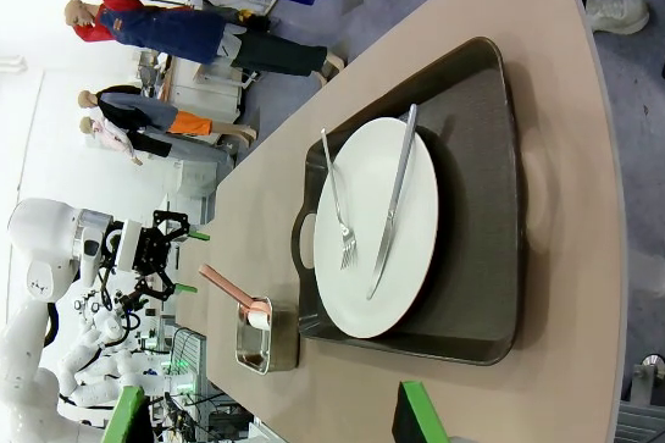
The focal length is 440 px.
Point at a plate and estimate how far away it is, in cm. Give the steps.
Position in the image: (366, 162)
Endpoints: (360, 337), (391, 119)
Size in pixels = √((391 - 360)² + (337 - 119)²) = 220 px
Real size ≈ 25.6 cm
Distance = focal length · real size / size in pixels = 440 · 25.6 / 220 = 51.2 cm
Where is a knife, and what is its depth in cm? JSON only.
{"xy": [384, 245], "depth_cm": 48.1}
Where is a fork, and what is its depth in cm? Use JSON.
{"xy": [349, 239], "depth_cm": 55.7}
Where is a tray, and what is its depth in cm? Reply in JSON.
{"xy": [460, 319], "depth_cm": 38.7}
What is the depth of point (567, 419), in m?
0.269
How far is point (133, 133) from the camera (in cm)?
413.5
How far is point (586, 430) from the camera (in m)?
0.252
